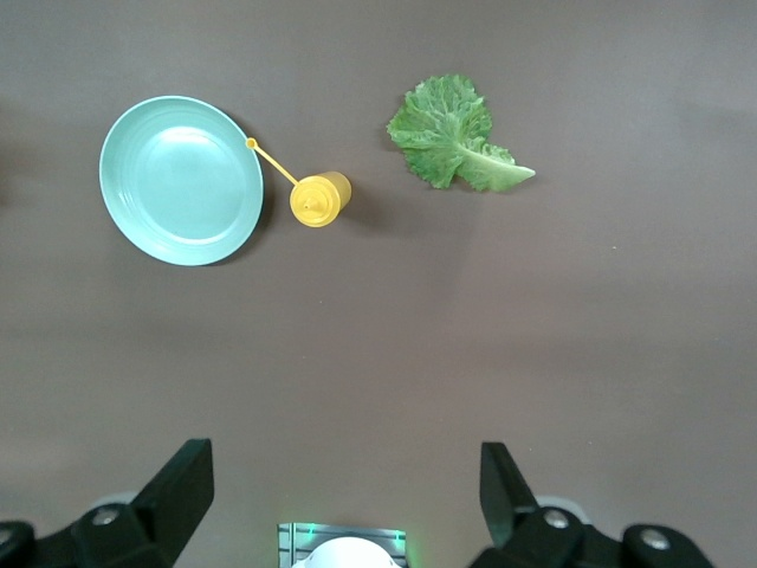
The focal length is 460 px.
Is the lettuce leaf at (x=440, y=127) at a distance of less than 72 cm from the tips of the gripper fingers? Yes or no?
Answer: Yes
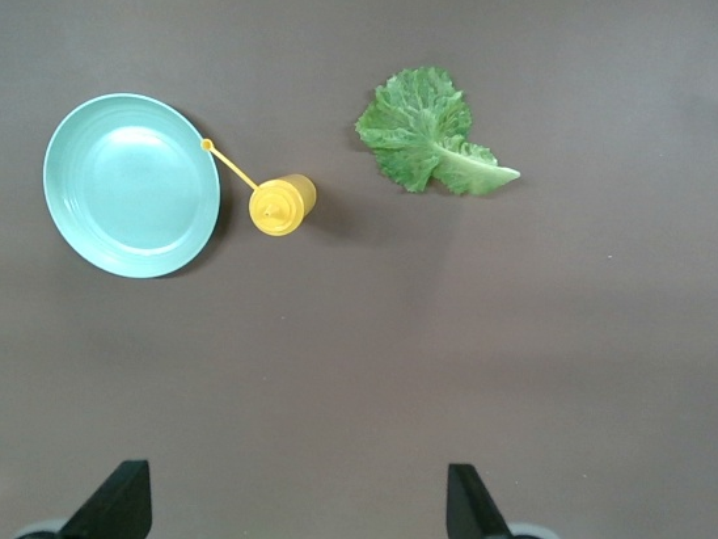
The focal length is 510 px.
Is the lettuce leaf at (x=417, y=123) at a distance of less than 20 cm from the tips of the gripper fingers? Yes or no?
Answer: No
